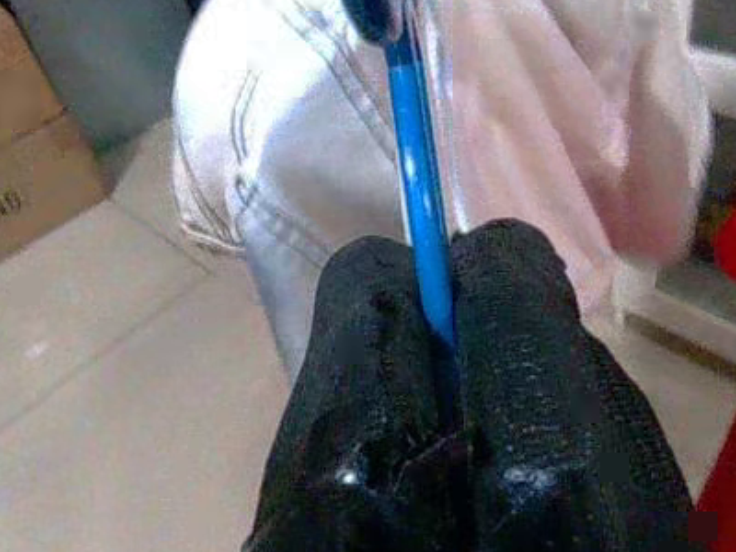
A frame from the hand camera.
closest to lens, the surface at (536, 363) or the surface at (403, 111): surface at (536, 363)
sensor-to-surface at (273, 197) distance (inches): 9.9
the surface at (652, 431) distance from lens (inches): 2.6
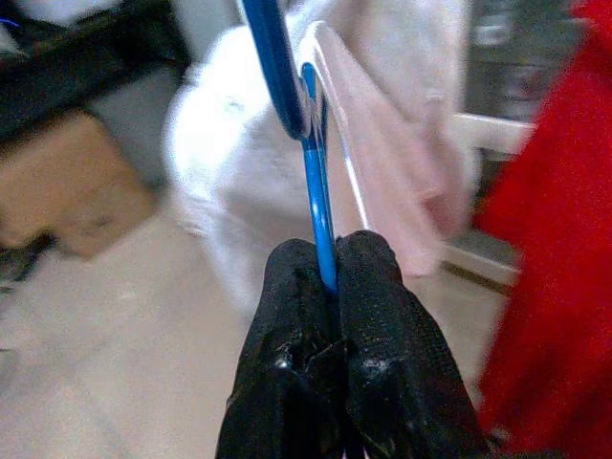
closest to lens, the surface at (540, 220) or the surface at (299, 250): surface at (299, 250)
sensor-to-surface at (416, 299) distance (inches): 2.8
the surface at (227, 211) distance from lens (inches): 10.1
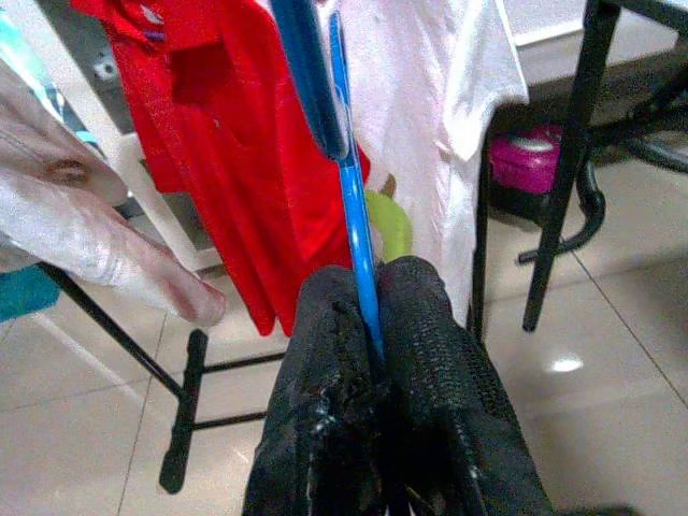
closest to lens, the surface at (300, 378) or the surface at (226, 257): surface at (300, 378)
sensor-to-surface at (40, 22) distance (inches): 21.6
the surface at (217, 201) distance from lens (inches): 20.7
